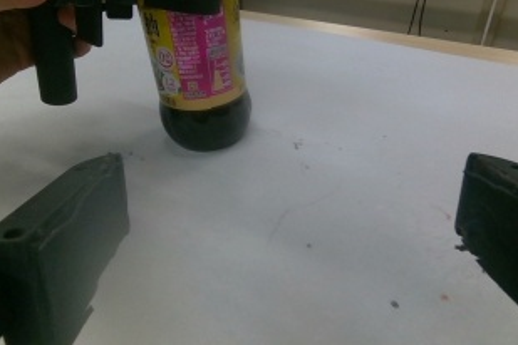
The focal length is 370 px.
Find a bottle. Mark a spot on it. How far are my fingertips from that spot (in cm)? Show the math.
Where the fingertips would meet: at (288, 164), depth ~ 11.2 cm
Bottle: at (193, 42), depth ~ 20.6 cm
Ahead = object depth - fingertip depth = 20.6 - 11.2 = 9.4 cm
Right of the fingertips ~ -4.6 cm
Down from the fingertips ~ -6.4 cm
Total distance = sqrt(ahead**2 + right**2 + down**2) = sqrt(9.4**2 + (-4.6)**2 + (-6.4)**2) = 12.3 cm
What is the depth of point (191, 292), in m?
0.167
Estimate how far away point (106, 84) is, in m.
0.366
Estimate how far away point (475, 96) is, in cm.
30.8
